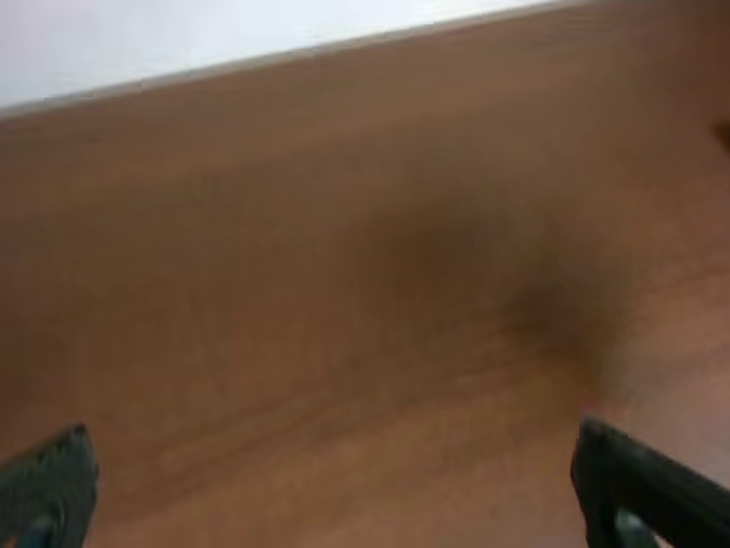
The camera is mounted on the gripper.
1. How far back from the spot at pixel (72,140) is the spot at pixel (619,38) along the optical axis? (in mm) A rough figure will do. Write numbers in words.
one hundred fifty-nine millimetres
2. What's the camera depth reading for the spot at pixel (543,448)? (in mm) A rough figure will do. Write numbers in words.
three hundred fifty-three millimetres
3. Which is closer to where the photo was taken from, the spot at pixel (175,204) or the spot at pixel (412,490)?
the spot at pixel (412,490)
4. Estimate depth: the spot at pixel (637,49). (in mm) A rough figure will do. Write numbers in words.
five hundred ninety-seven millimetres
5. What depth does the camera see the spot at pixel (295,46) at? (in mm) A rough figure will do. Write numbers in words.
five hundred fifty-one millimetres
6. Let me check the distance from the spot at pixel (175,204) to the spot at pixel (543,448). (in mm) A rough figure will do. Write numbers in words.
three hundred fifty millimetres
